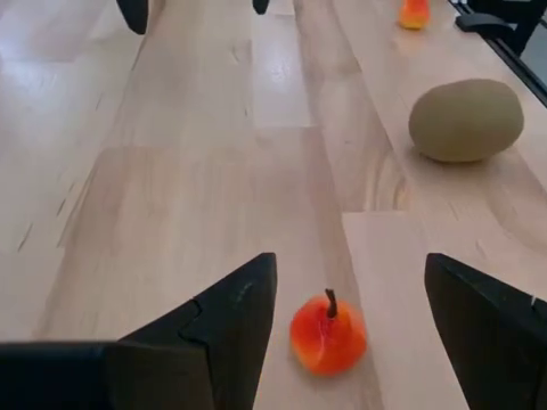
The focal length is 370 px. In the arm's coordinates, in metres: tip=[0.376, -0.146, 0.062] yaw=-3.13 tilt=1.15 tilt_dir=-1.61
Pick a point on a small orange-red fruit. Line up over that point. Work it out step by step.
Small orange-red fruit: pixel (328, 334)
Going straight down, the gripper lands at: (333, 343)
Offset right in the image ≈ -0.002 m
Offset up in the image ≈ 0.004 m
Image right, in the arm's axes = (cos(yaw), sin(yaw)) = (cos(-3.13), sin(-3.13)) = (-1.000, -0.012)
Image up, in the arm's axes = (-sin(yaw), cos(yaw)) = (0.012, -1.000)
Move = offset right × image right + offset up × image up = -0.002 × (-1.000, -0.012) + 0.004 × (0.012, -1.000) = (0.002, -0.004) m
Target = tip + move = (0.376, -0.146) + (0.002, -0.004) = (0.378, -0.150) m
Distance to move = √(0.002² + (-0.004)²) = 0.004 m
Lined up already (within 0.02 m)? 0.004 < 0.02, so yes
